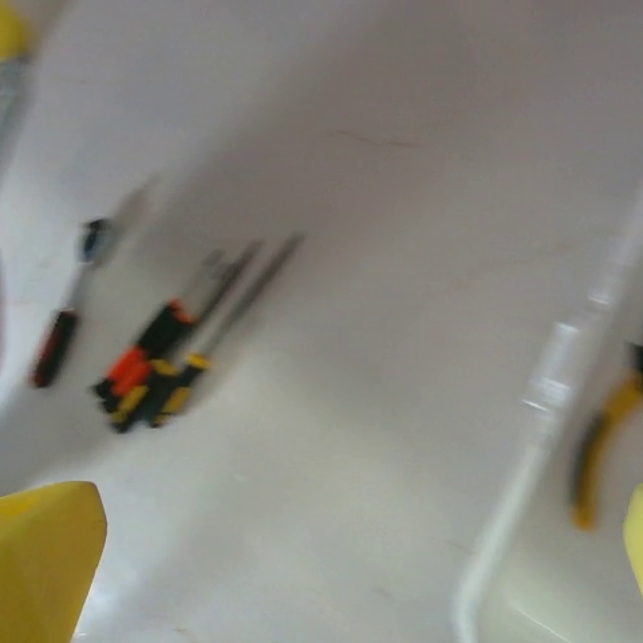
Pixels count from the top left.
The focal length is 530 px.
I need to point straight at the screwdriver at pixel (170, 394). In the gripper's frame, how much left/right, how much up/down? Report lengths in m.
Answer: left: 0.136, then down: 0.141
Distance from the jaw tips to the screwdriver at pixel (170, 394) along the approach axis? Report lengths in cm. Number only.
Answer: 23.8
